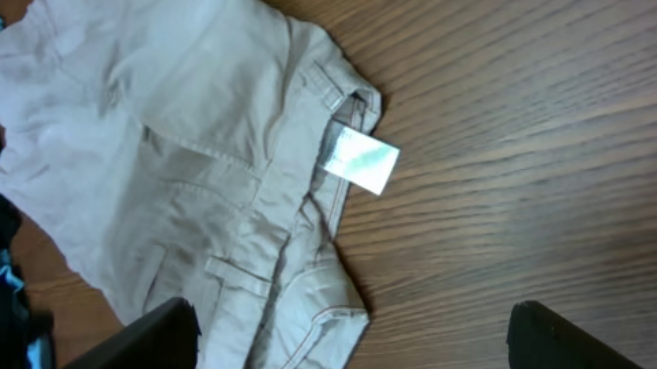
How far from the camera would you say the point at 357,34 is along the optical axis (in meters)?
0.321

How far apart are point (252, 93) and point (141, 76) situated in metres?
0.144

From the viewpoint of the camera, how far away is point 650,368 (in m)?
0.237

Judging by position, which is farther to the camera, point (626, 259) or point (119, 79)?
point (119, 79)

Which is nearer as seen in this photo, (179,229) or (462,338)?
(462,338)

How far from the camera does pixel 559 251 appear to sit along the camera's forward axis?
0.258 metres

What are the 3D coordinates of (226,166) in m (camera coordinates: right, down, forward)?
(-0.089, -0.016, 0.395)

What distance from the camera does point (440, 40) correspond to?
0.288 meters

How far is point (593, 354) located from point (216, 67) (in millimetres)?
375

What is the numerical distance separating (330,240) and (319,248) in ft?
0.037

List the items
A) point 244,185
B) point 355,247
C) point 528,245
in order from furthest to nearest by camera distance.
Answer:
1. point 244,185
2. point 355,247
3. point 528,245

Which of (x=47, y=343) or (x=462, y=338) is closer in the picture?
(x=462, y=338)

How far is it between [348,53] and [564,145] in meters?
0.163

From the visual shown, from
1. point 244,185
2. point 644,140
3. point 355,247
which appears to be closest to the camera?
point 644,140

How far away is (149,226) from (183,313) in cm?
38.7

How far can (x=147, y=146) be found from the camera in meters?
0.449

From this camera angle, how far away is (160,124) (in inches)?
17.14

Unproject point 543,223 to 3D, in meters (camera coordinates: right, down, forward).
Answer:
(0.130, 0.024, 0.262)

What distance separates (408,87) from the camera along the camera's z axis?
0.993 feet

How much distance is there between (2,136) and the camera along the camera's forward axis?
61.4cm

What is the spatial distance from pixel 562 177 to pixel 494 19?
0.352ft

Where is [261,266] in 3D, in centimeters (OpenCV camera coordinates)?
(-5.6, 6.8, 37.7)

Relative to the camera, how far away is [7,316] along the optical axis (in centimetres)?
57.3
